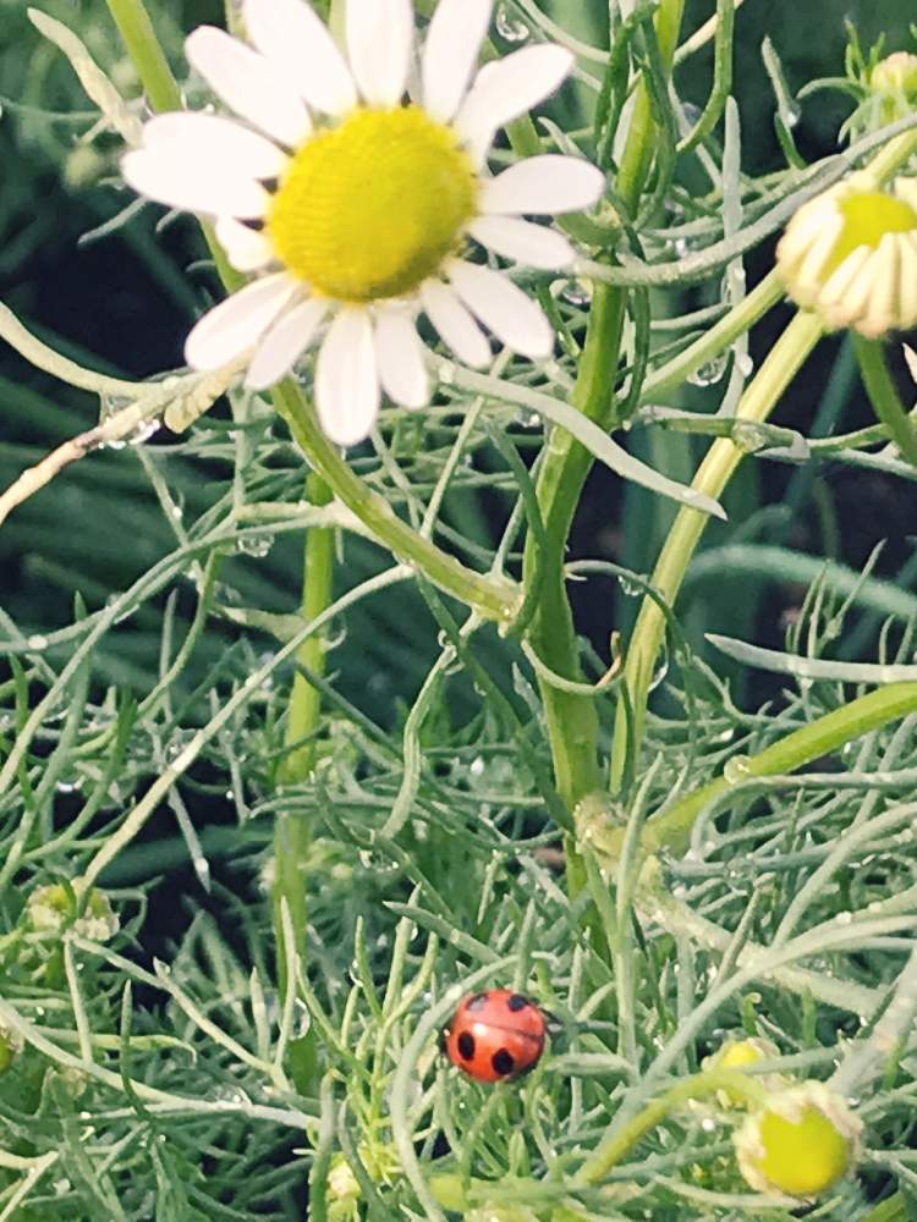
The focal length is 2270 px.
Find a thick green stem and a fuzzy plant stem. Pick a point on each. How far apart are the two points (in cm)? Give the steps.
Thick green stem: pixel (386, 518), depth ≈ 10.8 cm
Fuzzy plant stem: pixel (663, 1111), depth ≈ 10.2 cm
Offset across the image ≈ 3.0 cm
Depth offset = 10.8 − 10.2 = 0.6 cm
Distance = √(offset across the image² + depth offset²) = √(3.0² + 0.6²) = 3.1 cm
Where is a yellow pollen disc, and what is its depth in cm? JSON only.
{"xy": [373, 204], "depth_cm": 9.5}
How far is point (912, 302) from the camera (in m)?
0.093
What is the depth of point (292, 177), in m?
0.097
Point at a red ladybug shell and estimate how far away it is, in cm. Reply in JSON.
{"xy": [495, 1035], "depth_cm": 10.9}
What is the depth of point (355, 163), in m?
0.096
